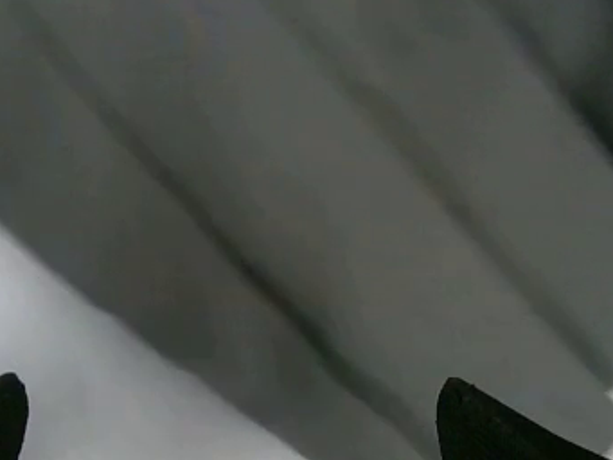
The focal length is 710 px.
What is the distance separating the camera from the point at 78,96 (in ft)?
0.656

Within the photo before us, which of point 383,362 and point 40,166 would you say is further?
point 383,362

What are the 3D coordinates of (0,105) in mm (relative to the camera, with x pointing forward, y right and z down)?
(195, -85, -35)

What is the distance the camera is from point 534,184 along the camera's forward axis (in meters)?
0.262

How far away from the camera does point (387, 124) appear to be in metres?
0.236

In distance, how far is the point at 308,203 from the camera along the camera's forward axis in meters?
0.234

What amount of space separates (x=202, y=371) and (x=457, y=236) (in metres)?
0.103

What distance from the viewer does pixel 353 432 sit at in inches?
10.71

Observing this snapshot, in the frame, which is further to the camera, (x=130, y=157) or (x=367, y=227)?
(x=367, y=227)

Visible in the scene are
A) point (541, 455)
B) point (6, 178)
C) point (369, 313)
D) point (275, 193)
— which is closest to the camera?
point (541, 455)

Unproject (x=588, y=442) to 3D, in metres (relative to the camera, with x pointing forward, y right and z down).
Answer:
(0.316, 0.126, 0.096)

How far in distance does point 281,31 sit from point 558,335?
0.548 feet

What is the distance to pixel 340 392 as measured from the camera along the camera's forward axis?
26.4cm

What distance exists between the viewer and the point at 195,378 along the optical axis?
242mm

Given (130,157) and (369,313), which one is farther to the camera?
(369,313)

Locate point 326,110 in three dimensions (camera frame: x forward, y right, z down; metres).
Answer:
(0.226, 0.006, -0.037)

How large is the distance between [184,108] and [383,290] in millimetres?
97

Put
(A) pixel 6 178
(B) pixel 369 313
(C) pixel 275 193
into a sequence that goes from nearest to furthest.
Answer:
(A) pixel 6 178 < (C) pixel 275 193 < (B) pixel 369 313

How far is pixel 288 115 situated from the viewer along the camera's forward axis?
22.2cm

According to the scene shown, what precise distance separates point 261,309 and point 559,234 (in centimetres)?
11.8

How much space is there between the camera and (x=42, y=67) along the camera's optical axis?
0.640 feet

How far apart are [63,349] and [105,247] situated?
1.51 inches

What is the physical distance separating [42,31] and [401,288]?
0.478ft
